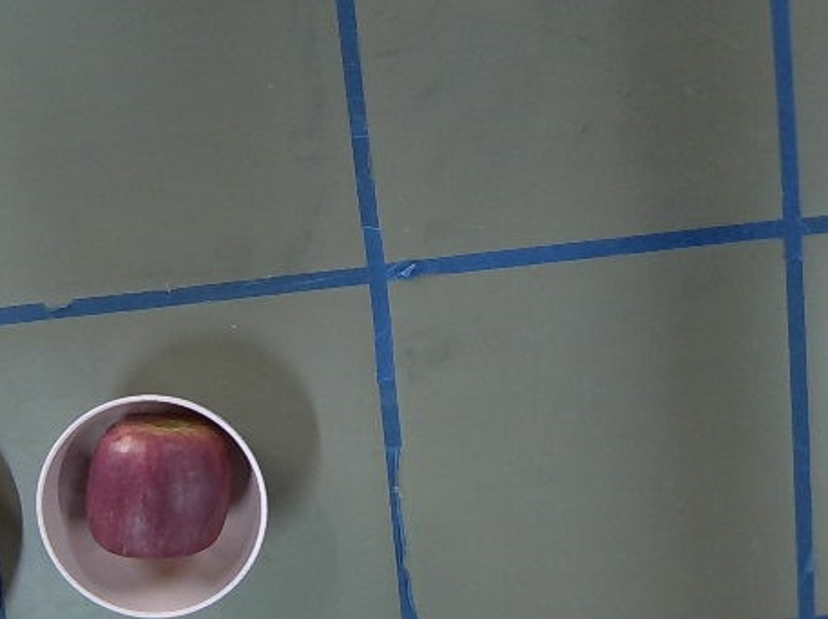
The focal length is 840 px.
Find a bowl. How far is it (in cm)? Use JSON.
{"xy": [182, 585], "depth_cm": 46.7}
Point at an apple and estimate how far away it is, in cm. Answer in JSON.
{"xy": [162, 467], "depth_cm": 43.2}
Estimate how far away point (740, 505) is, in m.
0.498
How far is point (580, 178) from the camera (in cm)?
47.5
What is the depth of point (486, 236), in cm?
47.9
